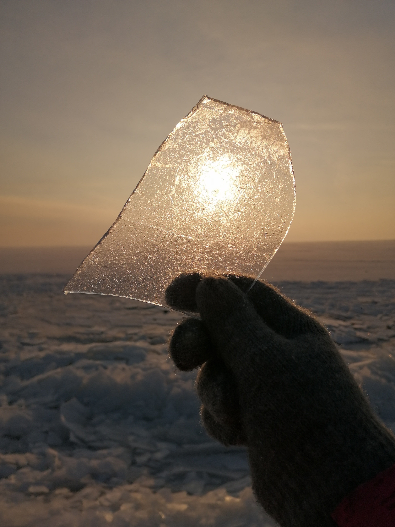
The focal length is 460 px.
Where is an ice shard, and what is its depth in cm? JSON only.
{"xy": [198, 206], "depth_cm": 28.2}
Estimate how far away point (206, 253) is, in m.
0.286
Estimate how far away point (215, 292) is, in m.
0.242
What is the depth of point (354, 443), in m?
0.213
